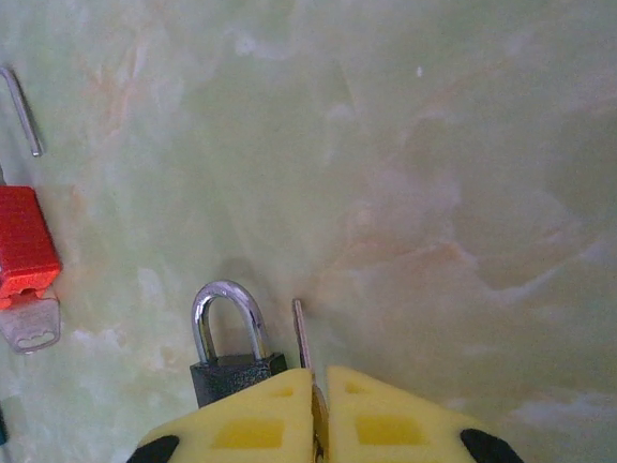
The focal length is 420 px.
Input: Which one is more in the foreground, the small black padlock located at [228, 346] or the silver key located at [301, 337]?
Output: silver key
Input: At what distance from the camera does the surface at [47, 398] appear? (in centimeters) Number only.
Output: 20.8
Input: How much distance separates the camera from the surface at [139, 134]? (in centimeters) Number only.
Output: 14.2
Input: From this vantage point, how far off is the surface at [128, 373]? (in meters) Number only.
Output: 0.163
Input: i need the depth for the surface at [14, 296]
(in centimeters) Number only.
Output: 18.0
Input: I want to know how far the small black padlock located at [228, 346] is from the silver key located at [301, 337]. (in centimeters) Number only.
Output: 3.1
